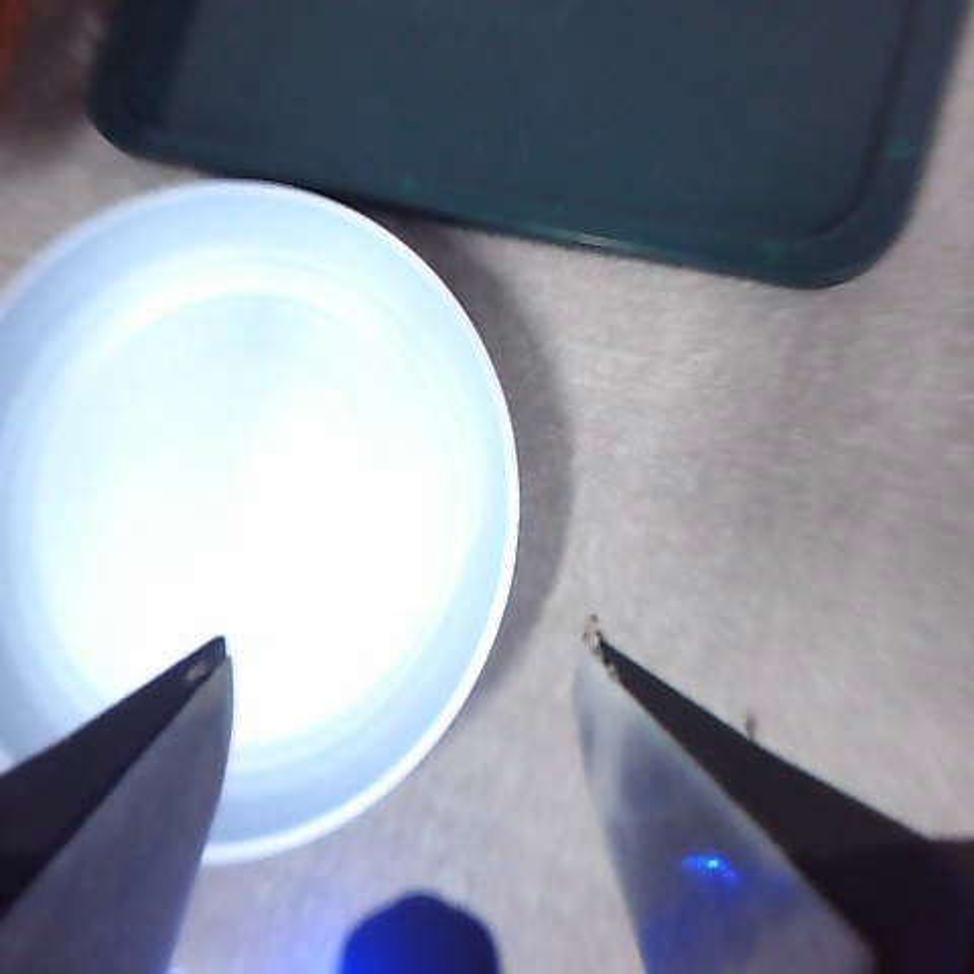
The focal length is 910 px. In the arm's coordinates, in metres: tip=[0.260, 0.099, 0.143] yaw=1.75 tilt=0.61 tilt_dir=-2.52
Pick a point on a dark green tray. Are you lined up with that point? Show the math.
Dark green tray: at (739, 136)
Spot straight below the gripper: (537, 654)
Offset right in the image ≈ 0.060 m
Offset up in the image ≈ 0.143 m
Image right, in the arm's axes = (cos(yaw), sin(yaw)) = (cos(1.75), sin(1.75)) = (-0.178, 0.984)
Image up, in the arm's axes = (-sin(yaw), cos(yaw)) = (-0.984, -0.178)
Move = offset right * image right + offset up * image up = 0.060 * (-0.178, 0.984) + 0.143 * (-0.984, -0.178) = (-0.151, 0.034) m
Target = tip + move = (0.260, 0.099) + (-0.151, 0.034) = (0.109, 0.133) m
Distance to move = sqrt((-0.151)^2 + 0.034^2) = 0.155 m
Lined up (within 0.02 m)? 0.155 >= 0.02, so no
